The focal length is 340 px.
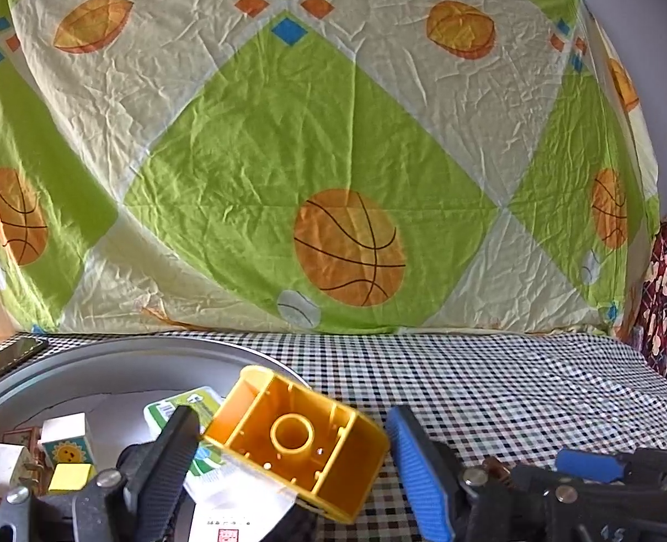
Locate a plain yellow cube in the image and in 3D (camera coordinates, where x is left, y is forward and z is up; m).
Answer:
[69,477], at (0.158, 0.128, -0.120)

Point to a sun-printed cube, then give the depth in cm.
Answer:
(66, 437), 15.9 cm

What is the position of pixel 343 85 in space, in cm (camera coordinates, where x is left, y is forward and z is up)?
(-2.0, 40.6, 25.0)

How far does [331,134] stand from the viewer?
416 millimetres

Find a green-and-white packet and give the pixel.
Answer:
[169, 405]

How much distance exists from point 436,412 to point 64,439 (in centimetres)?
33.1

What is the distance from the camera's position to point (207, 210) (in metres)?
0.411

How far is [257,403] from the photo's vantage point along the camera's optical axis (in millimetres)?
97

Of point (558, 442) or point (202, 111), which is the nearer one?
point (558, 442)

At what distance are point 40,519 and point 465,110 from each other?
0.569m

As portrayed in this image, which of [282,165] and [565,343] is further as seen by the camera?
[565,343]

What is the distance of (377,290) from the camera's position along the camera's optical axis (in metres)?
0.469

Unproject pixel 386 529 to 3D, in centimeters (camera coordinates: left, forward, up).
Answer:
(-3.9, 16.5, -15.9)

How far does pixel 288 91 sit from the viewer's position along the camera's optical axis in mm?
396

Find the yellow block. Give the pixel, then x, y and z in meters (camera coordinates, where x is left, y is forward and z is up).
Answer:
(301, 443), at (0.009, 0.096, -0.054)

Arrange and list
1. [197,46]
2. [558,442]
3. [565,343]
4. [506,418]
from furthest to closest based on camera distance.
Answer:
[565,343] → [197,46] → [506,418] → [558,442]

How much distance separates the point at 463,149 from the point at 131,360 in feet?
1.615

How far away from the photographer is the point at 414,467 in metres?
0.081

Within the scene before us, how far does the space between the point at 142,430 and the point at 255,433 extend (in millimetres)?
211

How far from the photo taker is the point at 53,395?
0.213 m

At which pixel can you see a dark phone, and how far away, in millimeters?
(6,361), 289 millimeters

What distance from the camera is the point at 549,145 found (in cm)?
47.1
